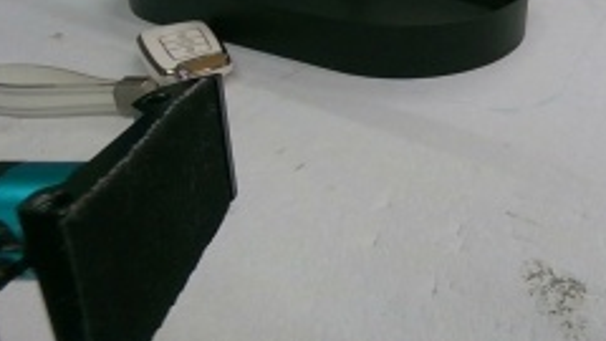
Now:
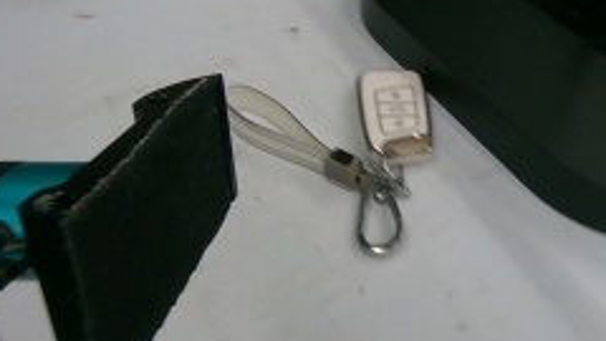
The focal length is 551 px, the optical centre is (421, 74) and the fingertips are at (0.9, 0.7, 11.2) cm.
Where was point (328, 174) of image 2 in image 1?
[121, 107]
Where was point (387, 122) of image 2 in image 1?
[177, 52]
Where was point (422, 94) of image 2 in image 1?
[211, 32]
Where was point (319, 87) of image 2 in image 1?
[97, 63]
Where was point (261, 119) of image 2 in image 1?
[26, 81]
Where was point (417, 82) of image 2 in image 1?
[203, 25]
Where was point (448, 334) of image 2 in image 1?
[287, 175]
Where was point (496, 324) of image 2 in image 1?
[332, 155]
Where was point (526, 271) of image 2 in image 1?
[351, 117]
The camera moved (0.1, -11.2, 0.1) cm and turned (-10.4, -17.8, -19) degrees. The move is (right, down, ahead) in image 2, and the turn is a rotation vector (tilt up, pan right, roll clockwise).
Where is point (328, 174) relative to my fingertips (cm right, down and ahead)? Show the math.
Match in image 1: (121, 107)
Lens distortion: small
Corrected for the turn = (121, 107) rotated by (10.4, 17.8, 19) degrees = (331, -55)
Disparity in y = -55 - 174 = -229 px
Pixels from centre = -55 - 74 = -129 px
Depth = (focal length * move down - pixels from centre * move ahead) / disparity = (551 * (-11.2) - (-129) * 0.1) / (-229) = (-6171.2 - (-12.9)) / (-229) = -6158.3 / (-229) = 26.9 cm
Right of the camera = (x - centre x) * depth / focal length = (328 - 421) * 26.9 / 551 = -4.5 cm
Down from the camera = (y - centre y) * depth / focal length = (174 - 74) * 26.9 / 551 = 4.9 cm
From the fingertips = (right, down, depth) - fingertips = (-4.5, 4.9, 26.9) - (0.9, 0.7, 11.2) = (-5.4, 4.2, 15.7) cm
Is that point where the fingertips would close? no
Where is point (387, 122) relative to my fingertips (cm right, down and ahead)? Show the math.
Match in image 1: (177, 52)
Lens distortion: small
Corrected for the turn = (177, 52) rotated by (10.4, 17.8, 19) degrees = (390, -91)
Disparity in y = -91 - 122 = -213 px
Pixels from centre = -91 - 74 = -165 px
Depth = (focal length * move down - pixels from centre * move ahead) / disparity = (551 * (-11.2) - (-165) * 0.1) / (-213) = (-6171.2 - (-16.5)) / (-213) = -6154.7 / (-213) = 28.9 cm
Right of the camera = (x - centre x) * depth / focal length = (387 - 421) * 28.9 / 551 = -1.8 cm
Down from the camera = (y - centre y) * depth / focal length = (122 - 74) * 28.9 / 551 = 2.5 cm
From the fingertips = (right, down, depth) - fingertips = (-1.8, 2.5, 28.9) - (0.9, 0.7, 11.2) = (-2.7, 1.8, 17.7) cm
Is that point where the fingertips would close? no
